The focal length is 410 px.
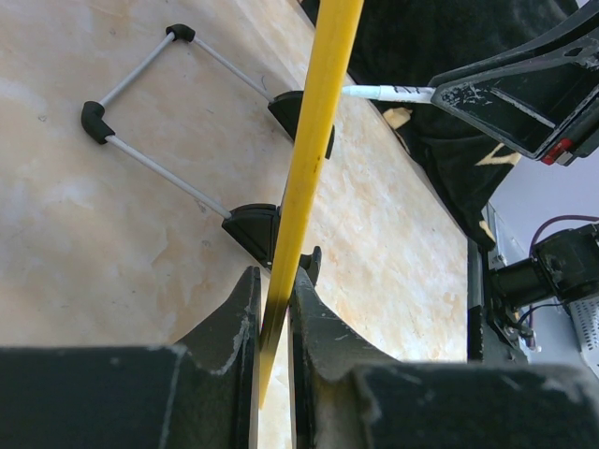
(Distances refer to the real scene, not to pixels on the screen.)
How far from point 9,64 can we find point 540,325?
75.2cm

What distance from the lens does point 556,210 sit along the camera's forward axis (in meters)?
0.854

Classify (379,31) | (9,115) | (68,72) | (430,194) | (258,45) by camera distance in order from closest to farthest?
(9,115)
(68,72)
(258,45)
(379,31)
(430,194)

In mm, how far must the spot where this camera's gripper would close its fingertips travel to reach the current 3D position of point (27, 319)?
102

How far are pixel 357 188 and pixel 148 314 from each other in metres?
0.289

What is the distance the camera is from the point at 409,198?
0.541 m

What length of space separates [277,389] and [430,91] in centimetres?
21.7

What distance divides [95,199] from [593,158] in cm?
88.2

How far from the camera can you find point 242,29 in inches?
16.07

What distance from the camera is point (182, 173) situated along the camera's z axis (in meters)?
0.255

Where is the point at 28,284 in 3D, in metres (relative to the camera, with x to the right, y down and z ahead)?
(-0.113, 0.025, 0.160)

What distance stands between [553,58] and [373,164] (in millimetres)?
264

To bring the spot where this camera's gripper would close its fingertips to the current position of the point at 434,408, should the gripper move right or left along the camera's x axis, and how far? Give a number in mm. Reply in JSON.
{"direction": "right", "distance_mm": 20}

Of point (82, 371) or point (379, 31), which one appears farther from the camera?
point (379, 31)

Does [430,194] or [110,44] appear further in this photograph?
[430,194]

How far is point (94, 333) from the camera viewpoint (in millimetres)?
171

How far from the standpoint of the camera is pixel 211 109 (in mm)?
308

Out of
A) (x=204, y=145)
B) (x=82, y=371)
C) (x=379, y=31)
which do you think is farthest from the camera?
(x=379, y=31)

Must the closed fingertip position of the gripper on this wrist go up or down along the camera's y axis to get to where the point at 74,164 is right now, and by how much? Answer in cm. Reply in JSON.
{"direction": "up", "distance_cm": 5.0}

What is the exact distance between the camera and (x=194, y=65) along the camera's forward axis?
0.316m

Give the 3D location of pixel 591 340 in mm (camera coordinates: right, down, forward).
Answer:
(469, 188, 675)

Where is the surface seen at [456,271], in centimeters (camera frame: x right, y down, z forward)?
(20.7, 6.3, 54.9)

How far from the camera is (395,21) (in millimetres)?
549

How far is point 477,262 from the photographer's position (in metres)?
0.619

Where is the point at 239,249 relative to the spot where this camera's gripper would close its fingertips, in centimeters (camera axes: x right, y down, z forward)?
(-3.0, -0.3, 11.3)

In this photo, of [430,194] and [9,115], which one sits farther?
[430,194]

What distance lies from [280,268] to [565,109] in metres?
0.248
